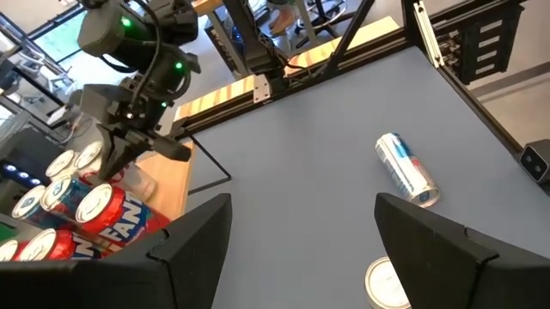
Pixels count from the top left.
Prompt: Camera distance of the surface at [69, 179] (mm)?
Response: It's roughly 404 mm from the lens.

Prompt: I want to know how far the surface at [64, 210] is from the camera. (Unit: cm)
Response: It's 38.8 cm away.

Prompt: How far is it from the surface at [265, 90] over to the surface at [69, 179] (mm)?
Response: Roughly 543 mm in a straight line.

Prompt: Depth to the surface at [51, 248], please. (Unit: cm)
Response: Its depth is about 32.9 cm.

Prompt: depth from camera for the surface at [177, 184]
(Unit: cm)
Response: The depth is 51.0 cm.

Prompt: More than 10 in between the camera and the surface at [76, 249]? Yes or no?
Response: yes

